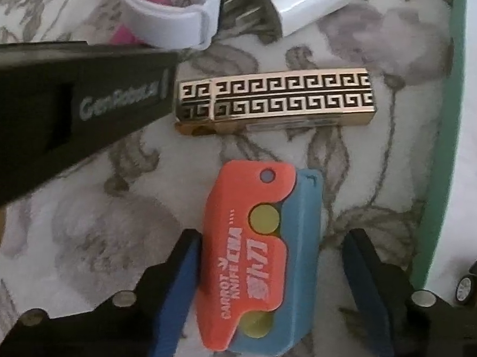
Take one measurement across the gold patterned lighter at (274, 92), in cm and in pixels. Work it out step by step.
Physical size ≈ 2.2 cm
Endpoints: (273, 72), (276, 128)
Size in pixels = sqrt((276 - 273)^2 + (128 - 72)^2) = 56 px
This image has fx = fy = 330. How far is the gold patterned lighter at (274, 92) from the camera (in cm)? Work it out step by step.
Distance = focal length * physical size / size in pixels = 330 * 2.2 / 56 = 13.0 cm
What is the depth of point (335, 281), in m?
0.12
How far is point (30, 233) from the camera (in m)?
0.13
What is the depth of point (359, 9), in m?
0.15
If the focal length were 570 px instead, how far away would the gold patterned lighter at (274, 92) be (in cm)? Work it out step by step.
Distance = focal length * physical size / size in pixels = 570 * 2.2 / 56 = 22.4 cm
